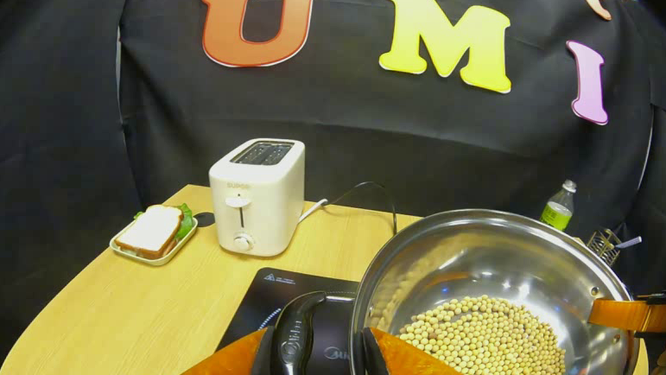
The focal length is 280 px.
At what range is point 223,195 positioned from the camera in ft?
1.236

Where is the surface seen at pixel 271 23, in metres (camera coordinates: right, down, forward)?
(-0.139, -0.446, 0.536)

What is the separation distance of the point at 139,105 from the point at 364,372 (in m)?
0.813

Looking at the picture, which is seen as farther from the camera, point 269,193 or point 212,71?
point 212,71

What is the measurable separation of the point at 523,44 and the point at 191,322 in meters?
0.923

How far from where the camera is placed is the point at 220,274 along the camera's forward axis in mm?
373

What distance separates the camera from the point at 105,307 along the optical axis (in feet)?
0.841

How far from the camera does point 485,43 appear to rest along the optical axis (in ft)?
1.671

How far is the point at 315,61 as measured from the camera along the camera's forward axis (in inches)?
22.64

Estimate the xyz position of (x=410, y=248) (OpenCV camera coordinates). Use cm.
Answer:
(5.6, 4.8, 18.7)

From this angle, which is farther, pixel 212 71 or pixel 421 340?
pixel 212 71

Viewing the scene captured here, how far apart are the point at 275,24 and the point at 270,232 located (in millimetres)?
538

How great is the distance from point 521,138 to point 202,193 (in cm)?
84.1

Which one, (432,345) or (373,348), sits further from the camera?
(432,345)

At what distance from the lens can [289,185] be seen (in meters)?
0.421

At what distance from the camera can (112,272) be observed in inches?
12.70

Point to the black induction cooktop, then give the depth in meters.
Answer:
(287,291), 0.303 meters

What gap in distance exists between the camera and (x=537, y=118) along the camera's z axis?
0.561 metres
